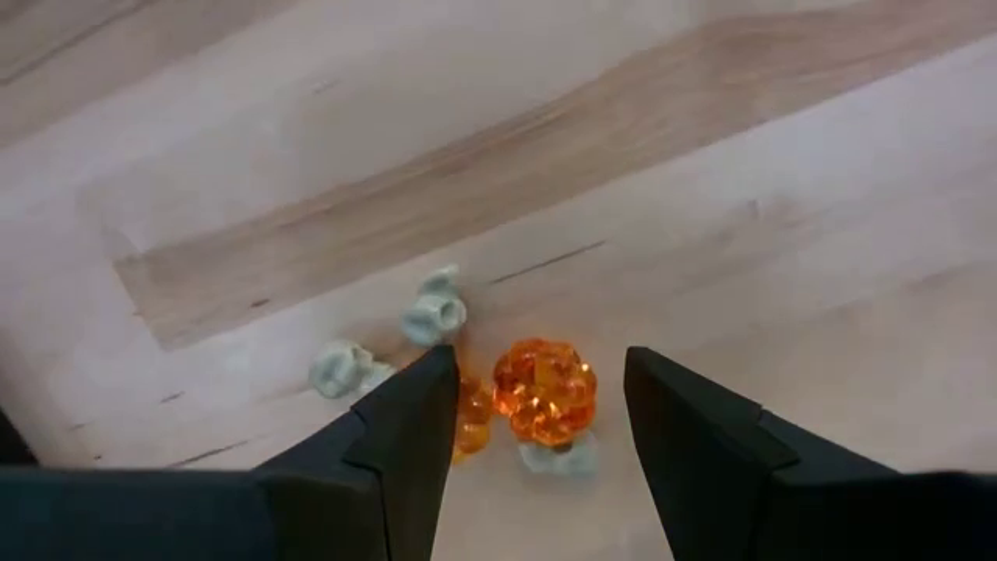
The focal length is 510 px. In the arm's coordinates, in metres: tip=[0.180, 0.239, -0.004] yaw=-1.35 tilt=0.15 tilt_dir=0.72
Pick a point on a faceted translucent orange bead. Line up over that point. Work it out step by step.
Faceted translucent orange bead: pixel (544, 388)
Where the gripper would land: (548, 372)
Error right in the image ≈ 0.000 m
Error up in the image ≈ -0.002 m
Image right, in the arm's axes = (cos(yaw), sin(yaw)) = (cos(-1.35), sin(-1.35)) = (0.219, -0.976)
Image up, in the arm's axes = (-sin(yaw), cos(yaw)) = (0.976, 0.219)
Move = error right × image right + error up × image up = 0.000 × (0.219, -0.976) + (-0.002) × (0.976, 0.219) = (-0.002, 0.000) m
New position = tip + move = (0.180, 0.239) + (-0.002, 0.000) = (0.178, 0.239) m
Length of the move = √((-0.002)² + 0.000²) = 0.002 m
Already lined up (within 0.02 m)? 0.002 < 0.02, so yes
